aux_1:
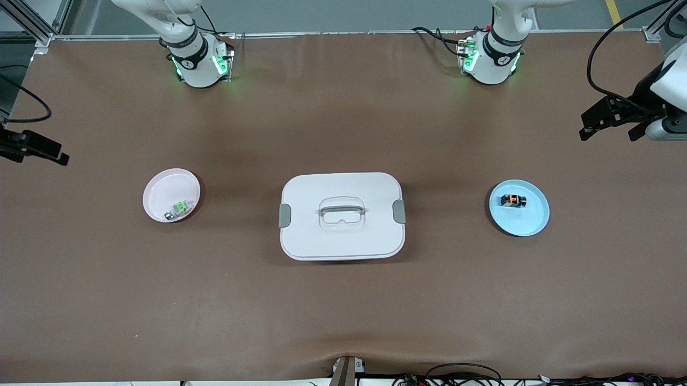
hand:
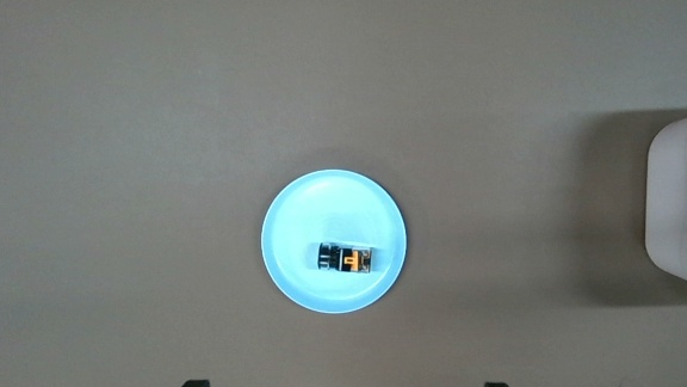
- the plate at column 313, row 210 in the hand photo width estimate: 188 mm.
